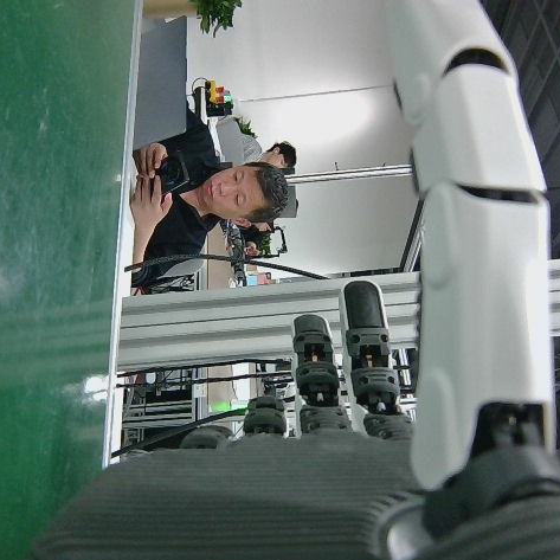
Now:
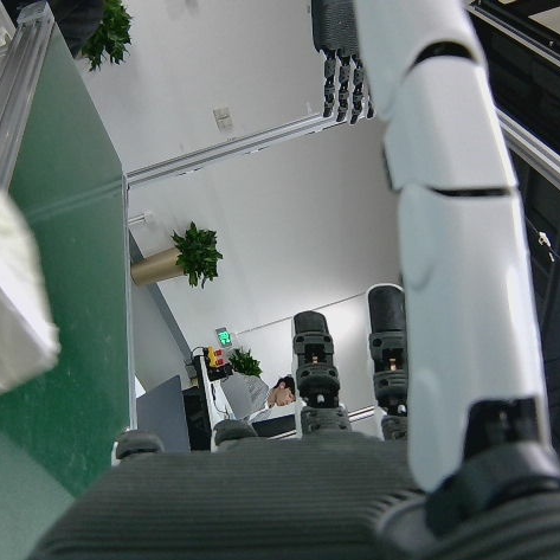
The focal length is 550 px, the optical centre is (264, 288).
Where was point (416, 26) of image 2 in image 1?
moved
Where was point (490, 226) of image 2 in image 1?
moved
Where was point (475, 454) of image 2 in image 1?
on the gripper
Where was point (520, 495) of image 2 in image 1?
on the gripper
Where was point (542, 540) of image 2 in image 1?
on the gripper
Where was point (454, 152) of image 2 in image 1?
moved
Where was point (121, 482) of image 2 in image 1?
on the gripper
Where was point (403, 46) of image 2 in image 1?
moved
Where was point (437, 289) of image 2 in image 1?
moved
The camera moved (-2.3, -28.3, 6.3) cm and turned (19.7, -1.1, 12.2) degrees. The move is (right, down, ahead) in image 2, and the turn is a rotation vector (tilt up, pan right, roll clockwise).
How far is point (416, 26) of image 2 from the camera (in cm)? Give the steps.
Match in image 1: it moved, so can't triangulate
Depth ~ 8.7 cm
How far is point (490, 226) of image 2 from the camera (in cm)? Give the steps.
Match in image 1: it moved, so can't triangulate
Depth ~ 7.5 cm
